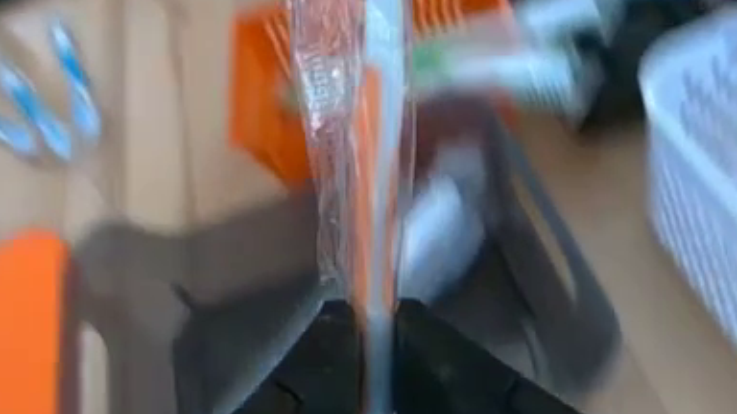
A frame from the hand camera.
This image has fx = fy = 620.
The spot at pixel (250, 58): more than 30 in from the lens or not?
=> No
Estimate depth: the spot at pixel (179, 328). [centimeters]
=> 31.7 cm.
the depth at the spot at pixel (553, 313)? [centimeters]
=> The spot at pixel (553, 313) sits about 25.8 cm away.
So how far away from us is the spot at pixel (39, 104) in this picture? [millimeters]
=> Its depth is about 466 mm.
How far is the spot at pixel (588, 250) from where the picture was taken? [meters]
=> Roughly 0.292 m.
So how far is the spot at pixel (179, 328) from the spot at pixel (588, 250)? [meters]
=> Best guess: 0.205 m.
